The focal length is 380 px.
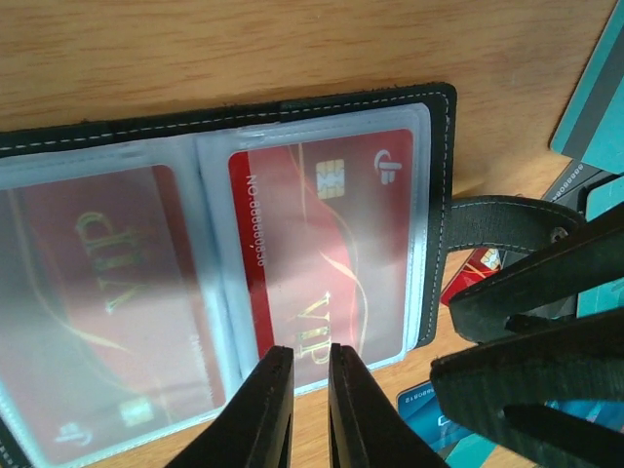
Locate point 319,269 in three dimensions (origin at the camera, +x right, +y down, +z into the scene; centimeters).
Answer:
(0.3, 1.2, 11.9)

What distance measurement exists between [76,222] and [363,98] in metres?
0.083

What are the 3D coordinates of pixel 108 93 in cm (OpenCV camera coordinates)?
(-4.8, -3.3, 9.2)

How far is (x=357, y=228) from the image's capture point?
0.118 meters

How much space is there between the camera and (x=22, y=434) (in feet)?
0.357

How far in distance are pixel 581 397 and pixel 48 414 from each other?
0.432ft

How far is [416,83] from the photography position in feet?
0.384

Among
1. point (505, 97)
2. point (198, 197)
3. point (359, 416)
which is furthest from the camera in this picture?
point (505, 97)

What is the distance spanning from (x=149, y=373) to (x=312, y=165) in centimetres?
7.9

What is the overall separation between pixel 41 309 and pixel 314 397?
10.4cm

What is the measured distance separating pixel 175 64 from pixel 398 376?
149mm

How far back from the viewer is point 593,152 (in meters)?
0.152

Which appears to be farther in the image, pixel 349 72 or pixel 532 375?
pixel 349 72

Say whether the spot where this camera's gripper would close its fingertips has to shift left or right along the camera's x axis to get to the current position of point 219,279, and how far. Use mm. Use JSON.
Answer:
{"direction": "left", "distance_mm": 26}

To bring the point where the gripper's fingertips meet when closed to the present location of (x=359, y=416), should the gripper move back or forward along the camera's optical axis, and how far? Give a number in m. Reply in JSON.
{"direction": "back", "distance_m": 0.034}

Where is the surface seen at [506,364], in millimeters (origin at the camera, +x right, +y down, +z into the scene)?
(38, 26, 73)

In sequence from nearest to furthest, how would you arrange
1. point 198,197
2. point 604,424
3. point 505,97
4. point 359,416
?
point 359,416
point 198,197
point 505,97
point 604,424

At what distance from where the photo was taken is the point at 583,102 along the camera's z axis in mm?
141

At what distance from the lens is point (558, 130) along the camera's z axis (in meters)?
0.142

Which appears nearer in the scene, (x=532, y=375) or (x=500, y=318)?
(x=532, y=375)

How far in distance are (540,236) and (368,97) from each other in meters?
0.083

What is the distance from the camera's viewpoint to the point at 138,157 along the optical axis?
9.3cm

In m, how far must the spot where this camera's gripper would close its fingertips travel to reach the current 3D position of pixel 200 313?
0.038

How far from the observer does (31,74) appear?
3.36 inches

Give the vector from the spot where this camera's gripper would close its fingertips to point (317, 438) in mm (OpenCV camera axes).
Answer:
(3, 57, 72)

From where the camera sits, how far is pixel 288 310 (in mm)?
120
